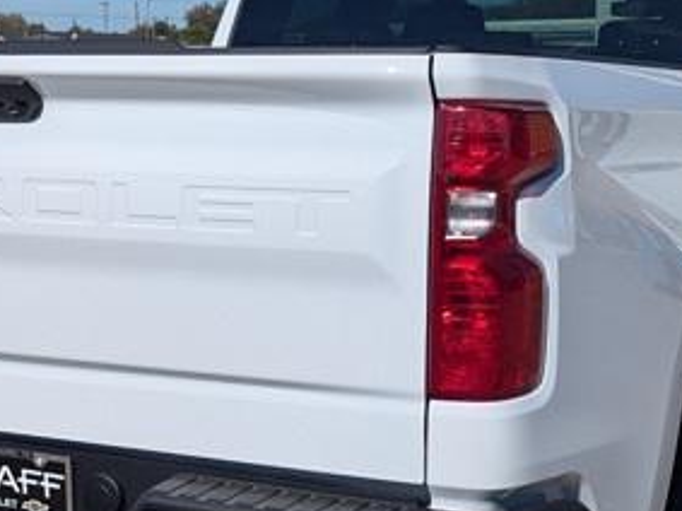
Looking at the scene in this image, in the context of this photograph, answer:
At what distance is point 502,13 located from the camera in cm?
508

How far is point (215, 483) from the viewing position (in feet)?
9.64

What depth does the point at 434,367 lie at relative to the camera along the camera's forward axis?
109 inches

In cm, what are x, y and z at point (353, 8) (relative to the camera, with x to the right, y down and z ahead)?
(4, -80, 523)

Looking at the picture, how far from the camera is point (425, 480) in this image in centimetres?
278

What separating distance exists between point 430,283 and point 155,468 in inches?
26.3

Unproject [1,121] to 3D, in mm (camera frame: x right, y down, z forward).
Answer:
(-668, -263, 3134)

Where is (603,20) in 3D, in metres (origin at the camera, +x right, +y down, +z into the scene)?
(0.81, -0.72, 4.96)

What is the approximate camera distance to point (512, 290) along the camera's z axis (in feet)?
9.01

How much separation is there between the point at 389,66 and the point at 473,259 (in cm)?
36

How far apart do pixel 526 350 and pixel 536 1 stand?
247 cm

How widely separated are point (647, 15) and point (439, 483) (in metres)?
2.49

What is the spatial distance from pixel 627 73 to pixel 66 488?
54.4 inches

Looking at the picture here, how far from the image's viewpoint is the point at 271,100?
9.36ft

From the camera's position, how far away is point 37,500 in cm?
314

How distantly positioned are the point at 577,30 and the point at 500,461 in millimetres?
2553

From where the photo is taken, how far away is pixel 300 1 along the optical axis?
5.37 metres
